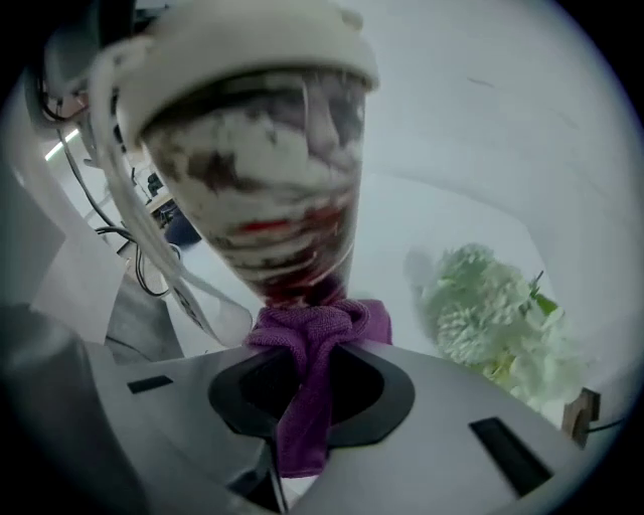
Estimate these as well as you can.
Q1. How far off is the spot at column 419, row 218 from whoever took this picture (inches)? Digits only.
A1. 11.3

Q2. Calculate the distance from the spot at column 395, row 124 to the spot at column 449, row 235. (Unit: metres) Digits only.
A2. 0.352

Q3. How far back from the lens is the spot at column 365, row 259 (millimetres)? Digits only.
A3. 240

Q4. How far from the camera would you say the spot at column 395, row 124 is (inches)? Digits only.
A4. 12.9

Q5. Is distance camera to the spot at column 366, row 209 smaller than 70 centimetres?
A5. yes

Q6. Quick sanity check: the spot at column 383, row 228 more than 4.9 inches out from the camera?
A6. yes

